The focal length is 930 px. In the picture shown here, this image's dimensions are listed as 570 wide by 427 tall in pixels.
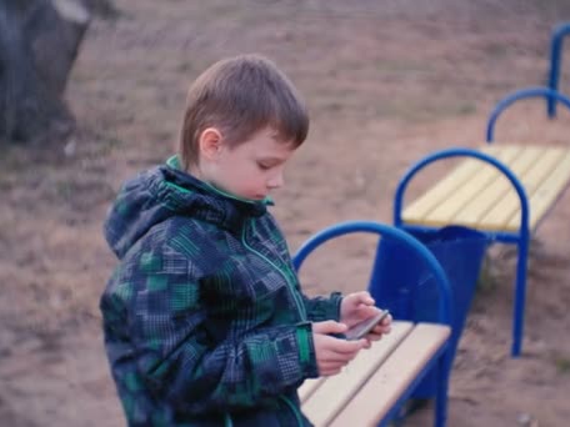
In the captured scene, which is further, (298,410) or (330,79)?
(330,79)

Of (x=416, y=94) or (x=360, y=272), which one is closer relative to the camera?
(x=360, y=272)

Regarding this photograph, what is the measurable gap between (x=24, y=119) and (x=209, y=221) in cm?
435

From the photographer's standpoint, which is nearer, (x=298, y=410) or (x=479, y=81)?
(x=298, y=410)

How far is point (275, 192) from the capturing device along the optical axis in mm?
5153

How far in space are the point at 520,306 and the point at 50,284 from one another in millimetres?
1890

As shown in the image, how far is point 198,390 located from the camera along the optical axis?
1.54 m

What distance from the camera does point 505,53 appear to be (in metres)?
9.34

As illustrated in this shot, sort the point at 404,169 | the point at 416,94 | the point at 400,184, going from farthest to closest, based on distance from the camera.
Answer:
the point at 416,94 > the point at 404,169 > the point at 400,184

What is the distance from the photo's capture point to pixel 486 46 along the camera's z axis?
31.2ft

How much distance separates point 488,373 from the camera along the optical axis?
3358 mm

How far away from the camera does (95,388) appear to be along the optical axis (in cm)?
314

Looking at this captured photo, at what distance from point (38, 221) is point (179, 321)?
3208 mm

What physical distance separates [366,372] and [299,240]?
216 centimetres

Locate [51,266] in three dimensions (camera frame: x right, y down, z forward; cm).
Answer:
(-100, 23, 405)

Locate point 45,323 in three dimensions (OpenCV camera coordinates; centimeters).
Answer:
(-90, 42, 355)

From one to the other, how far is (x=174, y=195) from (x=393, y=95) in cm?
621

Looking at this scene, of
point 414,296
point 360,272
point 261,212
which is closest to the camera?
point 261,212

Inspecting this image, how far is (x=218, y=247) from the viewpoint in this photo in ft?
5.16

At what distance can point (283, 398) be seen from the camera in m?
1.68

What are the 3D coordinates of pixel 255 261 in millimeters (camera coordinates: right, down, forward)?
(-51, 83, 1617)

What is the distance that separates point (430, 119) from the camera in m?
6.91

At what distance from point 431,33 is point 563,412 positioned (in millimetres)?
7261
